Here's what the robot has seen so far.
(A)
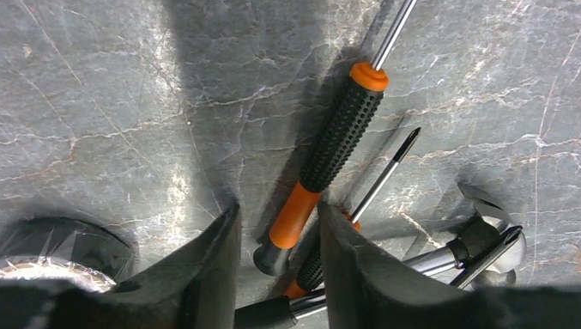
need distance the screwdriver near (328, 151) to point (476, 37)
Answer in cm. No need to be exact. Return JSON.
{"result_cm": 5}
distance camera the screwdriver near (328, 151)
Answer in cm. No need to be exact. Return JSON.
{"result_cm": 12}
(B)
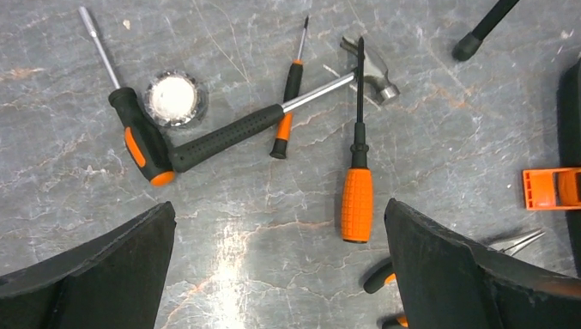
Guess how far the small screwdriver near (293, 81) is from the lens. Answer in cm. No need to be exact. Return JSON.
{"result_cm": 35}
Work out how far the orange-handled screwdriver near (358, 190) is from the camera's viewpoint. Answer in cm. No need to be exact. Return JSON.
{"result_cm": 32}
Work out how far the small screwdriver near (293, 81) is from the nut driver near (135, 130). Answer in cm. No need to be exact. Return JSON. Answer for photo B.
{"result_cm": 15}
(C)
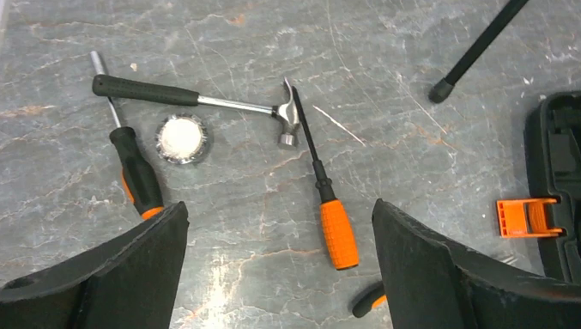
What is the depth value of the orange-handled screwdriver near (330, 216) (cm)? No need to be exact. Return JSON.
{"result_cm": 35}
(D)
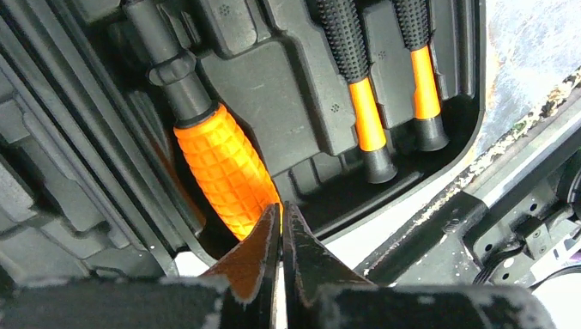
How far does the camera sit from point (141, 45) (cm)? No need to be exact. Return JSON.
{"result_cm": 12}
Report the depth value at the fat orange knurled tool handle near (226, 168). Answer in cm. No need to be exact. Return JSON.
{"result_cm": 13}
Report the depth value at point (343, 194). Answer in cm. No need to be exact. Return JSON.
{"result_cm": 17}
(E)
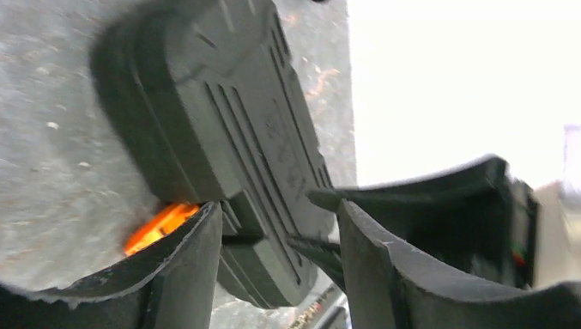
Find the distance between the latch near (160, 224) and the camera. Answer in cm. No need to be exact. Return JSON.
{"result_cm": 23}
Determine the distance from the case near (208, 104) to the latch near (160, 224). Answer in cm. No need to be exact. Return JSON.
{"result_cm": 9}
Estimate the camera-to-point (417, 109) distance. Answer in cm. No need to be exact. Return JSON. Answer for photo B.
{"result_cm": 36}
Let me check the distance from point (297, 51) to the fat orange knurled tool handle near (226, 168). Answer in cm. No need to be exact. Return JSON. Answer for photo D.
{"result_cm": 5}
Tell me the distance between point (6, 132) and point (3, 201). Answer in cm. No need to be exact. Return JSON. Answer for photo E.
{"result_cm": 3}
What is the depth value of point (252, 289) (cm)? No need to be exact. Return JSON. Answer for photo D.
{"result_cm": 7}
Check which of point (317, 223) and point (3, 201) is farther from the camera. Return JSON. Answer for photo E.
{"result": "point (317, 223)"}
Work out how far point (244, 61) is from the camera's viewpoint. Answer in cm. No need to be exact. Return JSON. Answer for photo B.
{"result_cm": 36}
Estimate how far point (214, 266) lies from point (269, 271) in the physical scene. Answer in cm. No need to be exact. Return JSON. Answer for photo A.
{"result_cm": 8}
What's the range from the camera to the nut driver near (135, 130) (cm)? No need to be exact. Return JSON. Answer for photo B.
{"result_cm": 32}
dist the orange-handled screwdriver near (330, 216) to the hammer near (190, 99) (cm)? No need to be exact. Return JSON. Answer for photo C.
{"result_cm": 18}
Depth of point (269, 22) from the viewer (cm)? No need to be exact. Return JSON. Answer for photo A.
{"result_cm": 10}
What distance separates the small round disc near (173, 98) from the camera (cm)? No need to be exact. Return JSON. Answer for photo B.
{"result_cm": 34}
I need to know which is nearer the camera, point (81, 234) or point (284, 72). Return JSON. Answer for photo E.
{"result": "point (81, 234)"}
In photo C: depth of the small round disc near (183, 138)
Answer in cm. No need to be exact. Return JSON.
{"result_cm": 36}
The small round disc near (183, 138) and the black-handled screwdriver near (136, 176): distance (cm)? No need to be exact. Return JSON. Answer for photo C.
{"result_cm": 6}
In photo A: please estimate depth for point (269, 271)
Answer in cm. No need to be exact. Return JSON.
{"result_cm": 16}
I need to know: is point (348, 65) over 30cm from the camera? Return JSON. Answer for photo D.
{"result": false}
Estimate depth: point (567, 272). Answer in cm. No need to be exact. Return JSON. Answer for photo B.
{"result_cm": 33}
